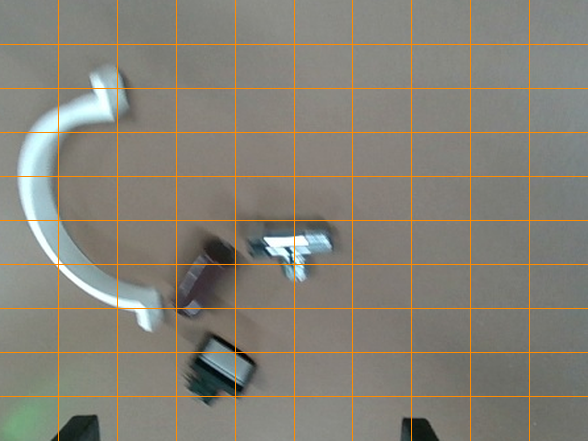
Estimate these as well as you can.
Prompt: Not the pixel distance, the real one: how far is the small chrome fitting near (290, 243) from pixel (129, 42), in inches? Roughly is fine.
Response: About 7 in.

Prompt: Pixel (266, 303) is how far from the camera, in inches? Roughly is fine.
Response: I'd say 16 in.

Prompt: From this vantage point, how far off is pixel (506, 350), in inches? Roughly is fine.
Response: Maybe 15 in.

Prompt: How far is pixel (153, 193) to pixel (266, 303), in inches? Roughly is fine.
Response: They're about 5 in apart.

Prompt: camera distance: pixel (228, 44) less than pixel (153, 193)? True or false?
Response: True

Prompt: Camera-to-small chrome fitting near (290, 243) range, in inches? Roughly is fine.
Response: Close to 14 in.

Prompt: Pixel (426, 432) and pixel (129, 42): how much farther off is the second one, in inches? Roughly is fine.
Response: I'd say 8 in.

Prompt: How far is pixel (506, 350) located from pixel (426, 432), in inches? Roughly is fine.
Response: Estimated: 11 in.

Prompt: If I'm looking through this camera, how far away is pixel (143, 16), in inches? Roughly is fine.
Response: Pixel (143, 16) sits about 13 in away.

